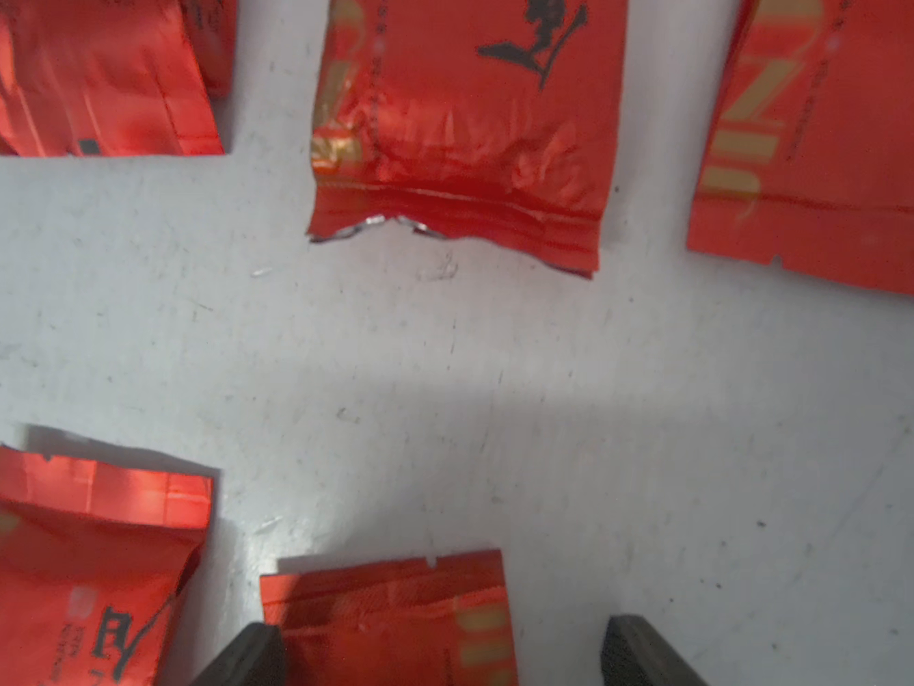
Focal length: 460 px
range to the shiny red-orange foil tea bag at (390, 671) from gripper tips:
0.008 m
